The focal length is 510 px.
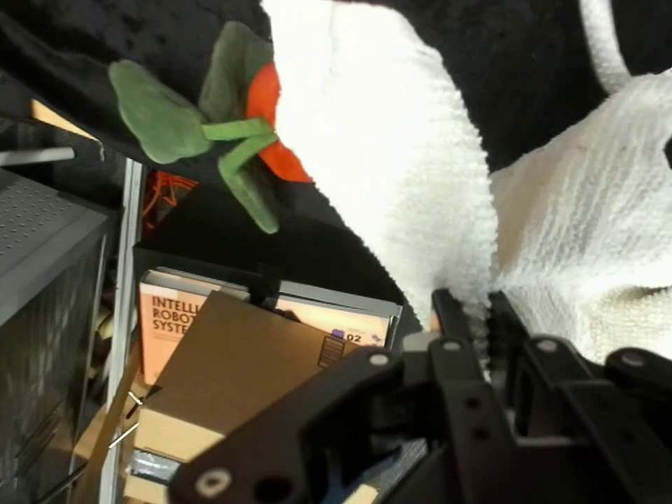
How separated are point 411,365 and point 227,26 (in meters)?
0.272

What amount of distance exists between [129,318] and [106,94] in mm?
1252

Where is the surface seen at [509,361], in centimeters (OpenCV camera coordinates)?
(4.9, 3.1, 14.0)

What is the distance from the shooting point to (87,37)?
0.364m

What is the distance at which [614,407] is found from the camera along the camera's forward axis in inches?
3.64

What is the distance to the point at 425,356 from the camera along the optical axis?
12.7cm

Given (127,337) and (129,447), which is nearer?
(127,337)

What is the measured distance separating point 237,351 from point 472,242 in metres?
0.687

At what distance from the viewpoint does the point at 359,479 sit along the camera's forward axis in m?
0.114

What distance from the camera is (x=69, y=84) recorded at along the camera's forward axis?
1.235ft

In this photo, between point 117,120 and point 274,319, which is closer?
point 117,120

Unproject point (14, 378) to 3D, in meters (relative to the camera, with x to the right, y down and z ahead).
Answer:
(-0.700, 0.277, 1.185)

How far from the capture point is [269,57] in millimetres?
335

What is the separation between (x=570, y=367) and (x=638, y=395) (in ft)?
0.049

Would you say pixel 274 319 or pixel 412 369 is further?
pixel 274 319

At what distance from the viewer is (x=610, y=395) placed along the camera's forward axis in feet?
0.315

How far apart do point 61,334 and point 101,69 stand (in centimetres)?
119.3

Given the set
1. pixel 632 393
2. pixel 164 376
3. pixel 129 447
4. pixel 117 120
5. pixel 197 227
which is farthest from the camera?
pixel 129 447

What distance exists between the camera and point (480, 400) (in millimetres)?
96

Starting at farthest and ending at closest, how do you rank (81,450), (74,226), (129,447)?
(81,450), (129,447), (74,226)

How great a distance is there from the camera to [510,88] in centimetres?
33.2

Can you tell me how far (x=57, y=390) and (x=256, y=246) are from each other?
0.901m

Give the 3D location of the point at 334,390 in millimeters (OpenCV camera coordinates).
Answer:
(0, 29, 108)
